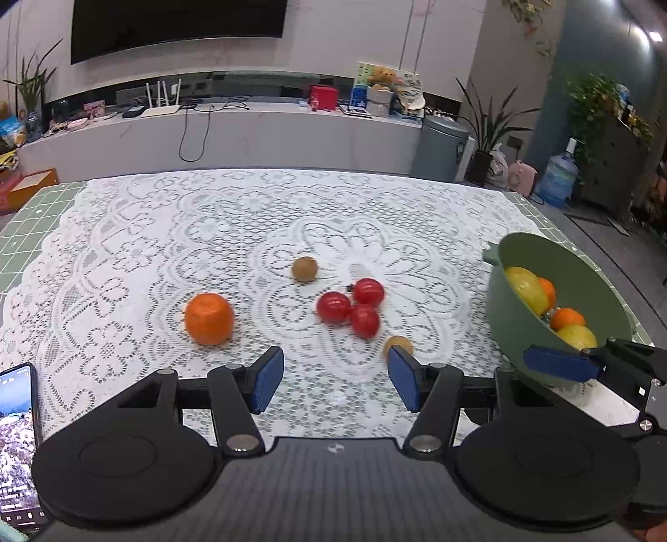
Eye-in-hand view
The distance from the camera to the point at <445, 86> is 161.9 cm.
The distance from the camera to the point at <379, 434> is 21.3 cm.
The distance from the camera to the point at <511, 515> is 3.6 cm.
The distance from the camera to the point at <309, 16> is 120.9 cm.
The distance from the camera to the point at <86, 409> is 17.5 cm.
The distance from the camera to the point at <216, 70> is 131.7 cm.
